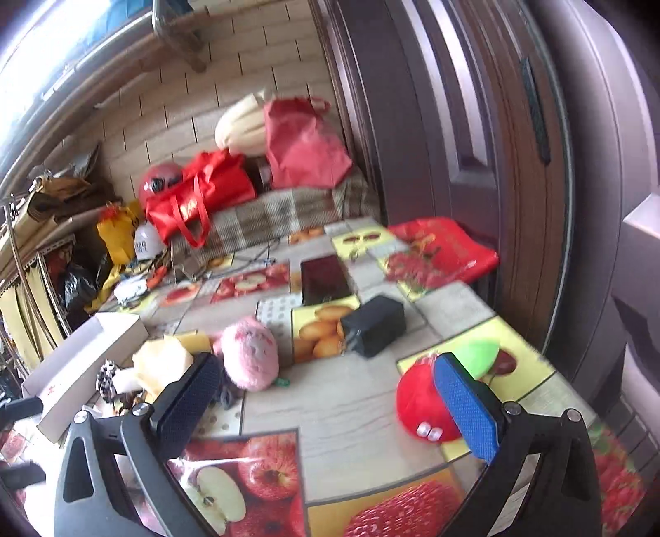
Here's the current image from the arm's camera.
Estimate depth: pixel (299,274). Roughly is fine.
Approx. 47 cm
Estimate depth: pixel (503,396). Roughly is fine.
Approx. 15 cm
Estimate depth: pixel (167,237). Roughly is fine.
Approx. 74 cm
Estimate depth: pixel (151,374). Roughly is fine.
Approx. 19 cm
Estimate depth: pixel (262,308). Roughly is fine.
Approx. 39 cm
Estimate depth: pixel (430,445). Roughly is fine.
Approx. 14 cm
